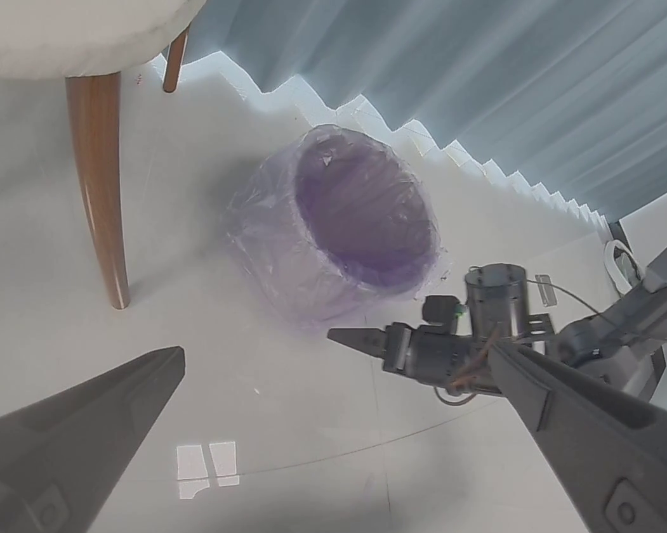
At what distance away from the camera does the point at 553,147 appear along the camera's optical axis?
1.018m

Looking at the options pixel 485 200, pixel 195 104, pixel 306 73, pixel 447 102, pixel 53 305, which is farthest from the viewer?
pixel 485 200

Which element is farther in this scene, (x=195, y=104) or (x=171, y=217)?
(x=195, y=104)

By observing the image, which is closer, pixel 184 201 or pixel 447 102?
pixel 184 201

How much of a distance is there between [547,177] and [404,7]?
43.32 inches

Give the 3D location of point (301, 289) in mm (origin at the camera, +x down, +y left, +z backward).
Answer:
(24, 33, -350)

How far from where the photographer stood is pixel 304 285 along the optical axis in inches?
13.61

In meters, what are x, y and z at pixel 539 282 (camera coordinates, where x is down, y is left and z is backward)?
(0.084, -0.732, -1.080)

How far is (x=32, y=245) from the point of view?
0.372m

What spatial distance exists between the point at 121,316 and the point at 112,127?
364 millimetres

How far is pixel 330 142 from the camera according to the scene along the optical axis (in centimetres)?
40.6

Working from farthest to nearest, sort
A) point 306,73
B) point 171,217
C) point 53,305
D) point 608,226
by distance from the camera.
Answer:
point 608,226 → point 306,73 → point 171,217 → point 53,305

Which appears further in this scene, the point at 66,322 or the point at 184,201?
the point at 184,201

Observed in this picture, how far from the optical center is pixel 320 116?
0.763 meters

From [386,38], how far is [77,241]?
663 mm

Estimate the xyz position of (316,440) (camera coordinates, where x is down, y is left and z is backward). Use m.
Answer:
(0.286, 0.027, -0.522)

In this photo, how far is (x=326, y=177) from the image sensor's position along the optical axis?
0.465m

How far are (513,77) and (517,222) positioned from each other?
1.938 feet

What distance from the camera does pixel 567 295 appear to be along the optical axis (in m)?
1.185

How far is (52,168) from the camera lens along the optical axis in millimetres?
405

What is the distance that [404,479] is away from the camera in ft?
1.896

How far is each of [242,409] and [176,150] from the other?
45.0 cm

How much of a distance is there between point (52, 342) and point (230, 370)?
0.840 feet
